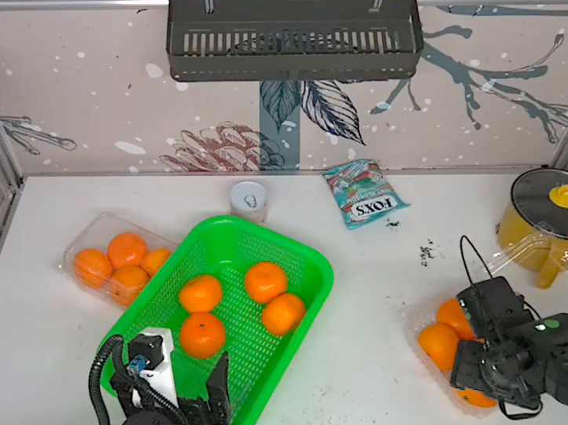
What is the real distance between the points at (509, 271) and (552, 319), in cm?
37.4
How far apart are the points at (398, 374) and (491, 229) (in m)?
0.381
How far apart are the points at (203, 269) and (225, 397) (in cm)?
40.4
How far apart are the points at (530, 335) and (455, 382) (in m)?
0.206
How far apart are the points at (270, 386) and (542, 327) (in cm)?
38.2
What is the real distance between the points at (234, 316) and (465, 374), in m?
0.396
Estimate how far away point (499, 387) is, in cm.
71.8
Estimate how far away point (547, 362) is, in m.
0.582
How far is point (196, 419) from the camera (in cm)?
64.6
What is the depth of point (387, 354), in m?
0.965
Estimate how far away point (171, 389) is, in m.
0.630
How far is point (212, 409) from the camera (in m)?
0.664
